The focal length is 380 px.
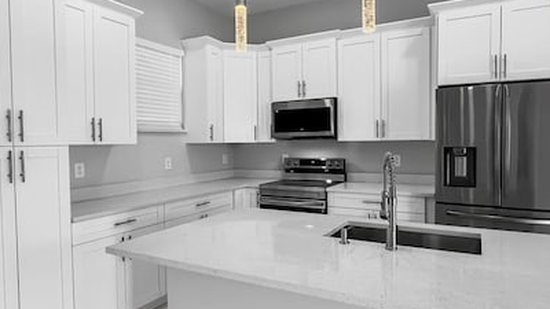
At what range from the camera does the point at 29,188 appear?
7.24 feet

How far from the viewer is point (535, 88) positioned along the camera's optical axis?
2.59m

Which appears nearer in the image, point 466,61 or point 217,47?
point 466,61

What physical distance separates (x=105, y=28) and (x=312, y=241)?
2.30 m

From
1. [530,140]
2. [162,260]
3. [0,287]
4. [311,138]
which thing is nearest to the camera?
[162,260]

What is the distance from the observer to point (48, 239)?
2.30 meters

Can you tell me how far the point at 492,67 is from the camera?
2.90 m

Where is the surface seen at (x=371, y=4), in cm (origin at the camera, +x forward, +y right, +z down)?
(151, 39, -60)

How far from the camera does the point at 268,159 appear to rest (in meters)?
4.66

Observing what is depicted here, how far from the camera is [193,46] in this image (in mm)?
3976

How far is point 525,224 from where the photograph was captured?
2.60 metres

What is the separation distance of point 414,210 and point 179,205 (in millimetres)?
2020

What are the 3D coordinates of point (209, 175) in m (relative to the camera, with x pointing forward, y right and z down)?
(4.47, -0.75, 0.24)

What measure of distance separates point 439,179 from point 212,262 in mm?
2179

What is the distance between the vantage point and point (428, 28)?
3.37m

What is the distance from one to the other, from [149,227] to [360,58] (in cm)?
247

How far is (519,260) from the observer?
54.0 inches

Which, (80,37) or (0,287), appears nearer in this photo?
(0,287)

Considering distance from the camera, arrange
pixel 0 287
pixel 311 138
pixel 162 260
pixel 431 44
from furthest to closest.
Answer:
pixel 311 138
pixel 431 44
pixel 0 287
pixel 162 260

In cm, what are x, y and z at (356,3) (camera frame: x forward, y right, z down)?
(408, 90, -164)

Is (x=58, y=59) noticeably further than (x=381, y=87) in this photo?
No

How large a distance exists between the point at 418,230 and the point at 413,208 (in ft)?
4.99

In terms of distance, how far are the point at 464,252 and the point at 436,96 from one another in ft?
5.35
